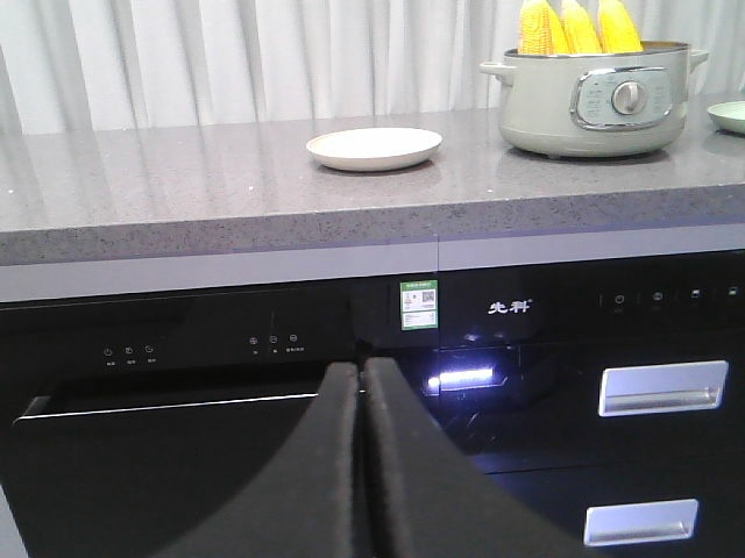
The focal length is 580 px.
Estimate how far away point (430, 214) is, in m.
0.649
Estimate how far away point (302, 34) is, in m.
1.177
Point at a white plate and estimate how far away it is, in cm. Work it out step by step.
Position in the image: (363, 148)
Endpoints: (307, 149), (437, 149)
Span in pixels = 437 − 307 = 130 px
Actual span ≈ 19.0 cm
Depth = focal length × actual span ÷ span in pixels = 580 × 19.0 ÷ 130 = 84.8 cm
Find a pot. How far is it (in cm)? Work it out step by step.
Position in the image: (570, 105)
Endpoints: (593, 54), (600, 156)
Span in pixels = √((600 − 593)² + (156 − 54)²) = 102 px
Actual span ≈ 12.5 cm
Depth = focal length × actual span ÷ span in pixels = 580 × 12.5 ÷ 102 = 71.1 cm
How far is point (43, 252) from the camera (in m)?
0.647
